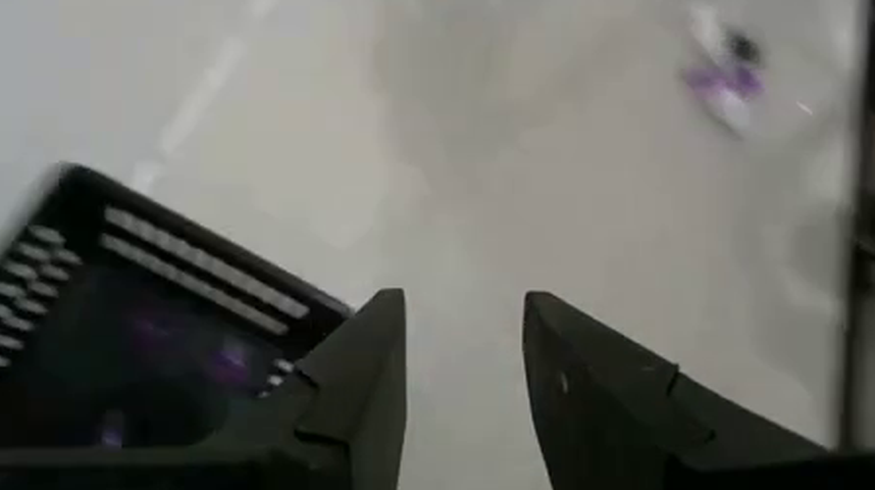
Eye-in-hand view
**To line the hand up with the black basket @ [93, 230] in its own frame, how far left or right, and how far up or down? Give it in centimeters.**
left: 12.5, down: 3.0

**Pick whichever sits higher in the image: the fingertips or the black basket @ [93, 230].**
the black basket @ [93, 230]

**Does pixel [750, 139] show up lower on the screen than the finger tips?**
no

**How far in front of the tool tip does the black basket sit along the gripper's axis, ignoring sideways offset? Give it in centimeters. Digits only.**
11.5

